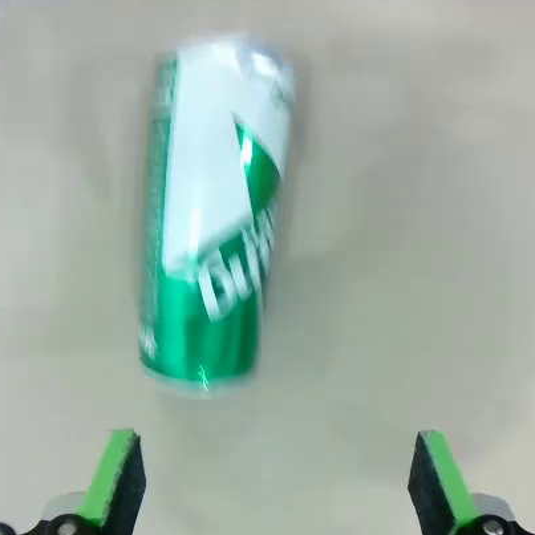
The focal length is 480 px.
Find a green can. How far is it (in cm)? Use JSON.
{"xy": [225, 92], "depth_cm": 14.5}
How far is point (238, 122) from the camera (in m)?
0.149
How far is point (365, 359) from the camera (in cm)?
25.1
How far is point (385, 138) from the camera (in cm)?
20.7
